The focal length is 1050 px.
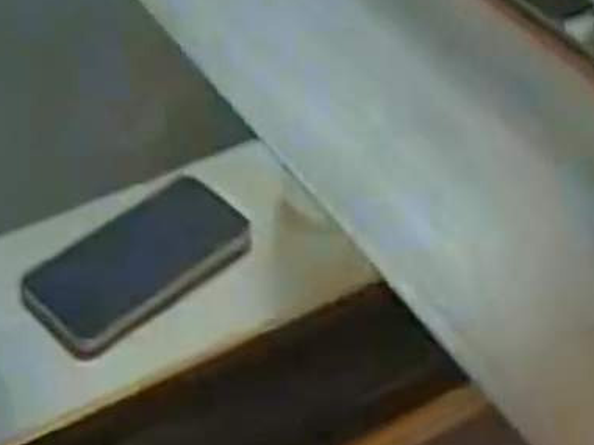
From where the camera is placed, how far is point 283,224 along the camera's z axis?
0.761 meters

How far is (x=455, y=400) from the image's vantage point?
700mm

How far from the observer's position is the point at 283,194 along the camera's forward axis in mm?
740

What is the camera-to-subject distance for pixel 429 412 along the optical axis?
2.309ft

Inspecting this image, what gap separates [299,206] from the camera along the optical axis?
2.449ft

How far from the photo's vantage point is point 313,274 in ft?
2.635

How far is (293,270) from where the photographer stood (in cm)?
80.2

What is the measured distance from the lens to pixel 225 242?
0.730 metres

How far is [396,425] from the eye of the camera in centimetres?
70.8
